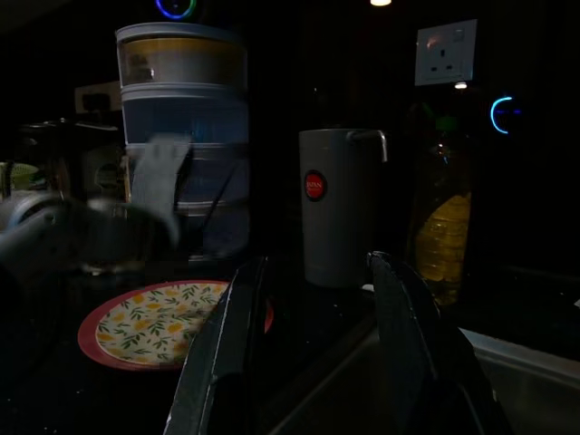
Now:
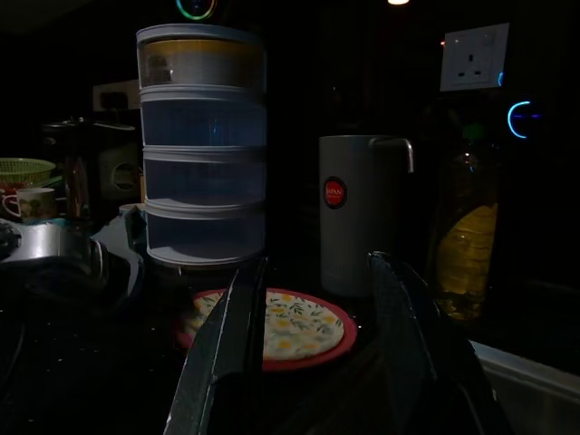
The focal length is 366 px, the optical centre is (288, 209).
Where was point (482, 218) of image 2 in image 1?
[456, 207]
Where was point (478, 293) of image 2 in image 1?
[453, 279]
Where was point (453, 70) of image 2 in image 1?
[426, 65]
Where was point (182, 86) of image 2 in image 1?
[163, 84]
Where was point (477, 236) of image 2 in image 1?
[452, 224]
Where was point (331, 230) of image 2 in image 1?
[312, 223]
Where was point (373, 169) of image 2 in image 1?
[351, 161]
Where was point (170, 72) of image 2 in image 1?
[151, 70]
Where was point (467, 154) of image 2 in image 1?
[440, 145]
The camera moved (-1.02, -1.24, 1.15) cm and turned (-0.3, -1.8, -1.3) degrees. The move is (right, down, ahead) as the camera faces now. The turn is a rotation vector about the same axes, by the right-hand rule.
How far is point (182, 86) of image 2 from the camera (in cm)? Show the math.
Match in image 1: (163, 84)
Lens distortion: small
Corrected for the turn = (163, 84) rotated by (0.3, 1.8, 1.3) degrees = (178, 80)
Disparity in y = 80 - 86 = -6 px, too small to triangulate
Depth: about 62.0 cm
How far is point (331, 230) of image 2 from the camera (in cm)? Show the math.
Match in image 1: (312, 223)
Lens distortion: small
Corrected for the turn = (312, 223) rotated by (0.3, 1.8, 1.3) degrees = (323, 222)
Disparity in x = 323 - 331 = -8 px, too small to triangulate
Depth: about 54.3 cm
